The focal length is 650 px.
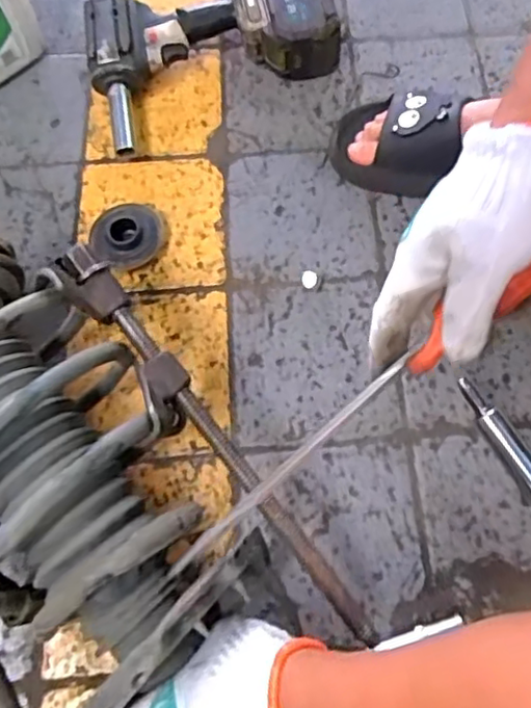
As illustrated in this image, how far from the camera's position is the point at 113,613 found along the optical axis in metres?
0.487

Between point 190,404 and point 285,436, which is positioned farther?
point 285,436

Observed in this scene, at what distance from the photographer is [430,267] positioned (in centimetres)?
34.6

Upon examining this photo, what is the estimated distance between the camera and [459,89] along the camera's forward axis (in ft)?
2.254

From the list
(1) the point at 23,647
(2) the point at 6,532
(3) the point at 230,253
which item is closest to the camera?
(2) the point at 6,532

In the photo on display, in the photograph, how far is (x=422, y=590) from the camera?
0.580 m

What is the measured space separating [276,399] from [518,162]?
36.5 centimetres

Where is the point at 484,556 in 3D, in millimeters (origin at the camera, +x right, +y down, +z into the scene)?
(185, 159, 579)

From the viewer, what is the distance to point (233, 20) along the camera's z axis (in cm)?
68.8

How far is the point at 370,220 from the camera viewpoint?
2.168 ft

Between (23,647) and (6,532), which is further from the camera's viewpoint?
(23,647)

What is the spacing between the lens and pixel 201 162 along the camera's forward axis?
68.6 cm

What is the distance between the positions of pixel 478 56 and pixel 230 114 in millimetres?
306

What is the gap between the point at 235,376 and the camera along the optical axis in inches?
24.78

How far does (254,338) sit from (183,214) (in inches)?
6.01

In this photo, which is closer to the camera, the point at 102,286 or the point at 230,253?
the point at 102,286

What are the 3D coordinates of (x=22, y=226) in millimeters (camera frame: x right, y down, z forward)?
(-250, -139, 685)

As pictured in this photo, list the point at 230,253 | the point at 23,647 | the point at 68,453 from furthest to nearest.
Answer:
the point at 230,253
the point at 23,647
the point at 68,453

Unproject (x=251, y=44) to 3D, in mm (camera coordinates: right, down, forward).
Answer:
(-16, -347, 672)

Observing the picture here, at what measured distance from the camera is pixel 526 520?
585mm

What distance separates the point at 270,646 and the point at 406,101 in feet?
1.569

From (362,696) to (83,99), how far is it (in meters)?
0.643

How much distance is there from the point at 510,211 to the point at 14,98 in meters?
0.617
